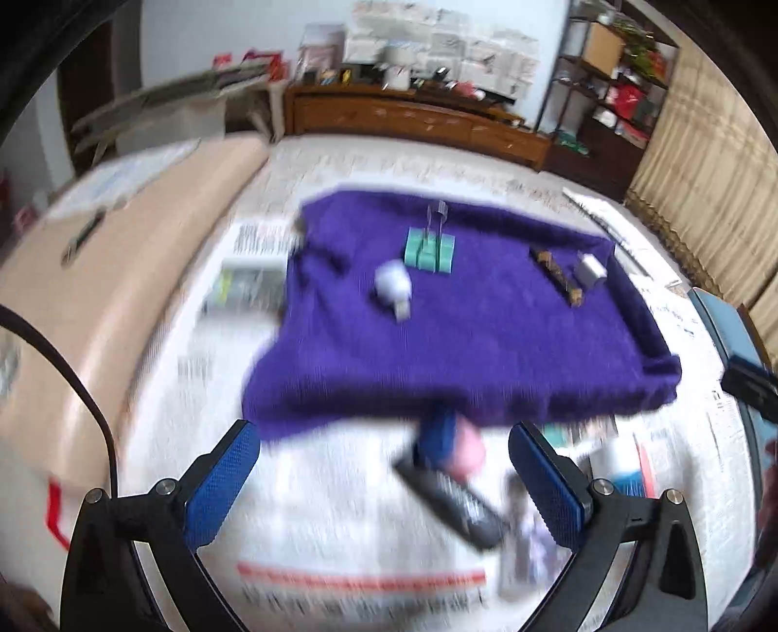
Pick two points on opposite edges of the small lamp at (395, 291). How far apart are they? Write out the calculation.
Physical span ~ 2.5 cm
Edge pixels: (376, 296), (412, 287)
Apparent span = sqrt((412 - 376)**2 + (296 - 287)**2) = 37 px
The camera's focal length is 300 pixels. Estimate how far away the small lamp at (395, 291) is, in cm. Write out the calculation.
Distance from the camera = focal length * physical span / apparent span = 300 * 2.5 / 37 = 20.3 cm
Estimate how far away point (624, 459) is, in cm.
13.3
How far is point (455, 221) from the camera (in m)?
0.284
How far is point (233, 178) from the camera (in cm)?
29.6
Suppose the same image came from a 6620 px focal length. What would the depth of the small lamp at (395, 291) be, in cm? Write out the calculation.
Distance from the camera = focal length * physical span / apparent span = 6620 * 2.5 / 37 = 447.3 cm
